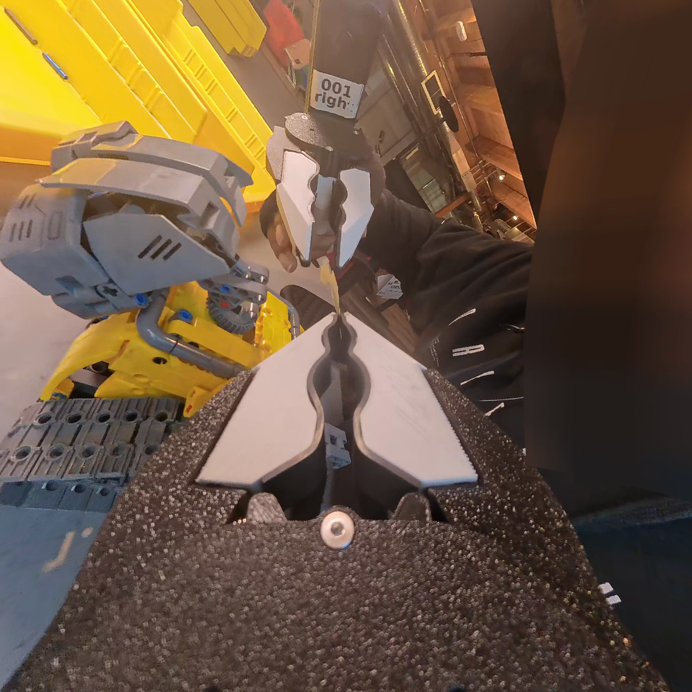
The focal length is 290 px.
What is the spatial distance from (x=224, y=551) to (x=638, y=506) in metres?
0.307

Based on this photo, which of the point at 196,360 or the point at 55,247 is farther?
the point at 196,360

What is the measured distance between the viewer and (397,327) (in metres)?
4.107

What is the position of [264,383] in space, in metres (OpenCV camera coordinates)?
(-0.025, 0.012, 0.091)

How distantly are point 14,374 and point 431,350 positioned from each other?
0.382m

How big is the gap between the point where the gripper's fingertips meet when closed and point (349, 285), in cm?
117.8

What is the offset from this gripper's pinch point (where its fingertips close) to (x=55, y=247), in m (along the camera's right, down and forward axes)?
(-0.088, -0.015, -0.065)

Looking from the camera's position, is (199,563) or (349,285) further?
(349,285)

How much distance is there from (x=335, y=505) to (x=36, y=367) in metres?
0.278

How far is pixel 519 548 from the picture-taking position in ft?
0.175

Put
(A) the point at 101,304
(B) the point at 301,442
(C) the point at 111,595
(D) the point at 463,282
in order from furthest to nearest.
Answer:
(D) the point at 463,282 > (A) the point at 101,304 > (B) the point at 301,442 > (C) the point at 111,595

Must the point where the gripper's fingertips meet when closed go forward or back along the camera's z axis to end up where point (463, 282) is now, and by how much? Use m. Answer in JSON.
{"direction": "forward", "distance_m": 0.259}

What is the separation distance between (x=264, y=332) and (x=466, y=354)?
0.903 feet

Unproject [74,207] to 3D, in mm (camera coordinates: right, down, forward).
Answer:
(-85, -43, 91)

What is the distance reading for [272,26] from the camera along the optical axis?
245.2 cm

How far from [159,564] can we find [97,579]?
1.1 centimetres

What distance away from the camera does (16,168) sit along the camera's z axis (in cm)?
22.0

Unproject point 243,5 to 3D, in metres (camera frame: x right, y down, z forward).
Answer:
(-0.231, -0.765, 0.654)

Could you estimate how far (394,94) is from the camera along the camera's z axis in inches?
196.46

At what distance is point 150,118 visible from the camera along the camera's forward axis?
315 mm

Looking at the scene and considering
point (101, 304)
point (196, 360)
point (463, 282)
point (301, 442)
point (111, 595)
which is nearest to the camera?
point (111, 595)

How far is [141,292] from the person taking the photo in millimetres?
103

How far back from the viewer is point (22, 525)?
0.139m

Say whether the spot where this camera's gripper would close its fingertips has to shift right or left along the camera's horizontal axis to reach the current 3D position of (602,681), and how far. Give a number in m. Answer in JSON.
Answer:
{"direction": "right", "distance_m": 0.033}

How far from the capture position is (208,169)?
11.6 cm

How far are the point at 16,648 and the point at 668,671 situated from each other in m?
0.357

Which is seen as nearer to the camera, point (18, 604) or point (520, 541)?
point (520, 541)
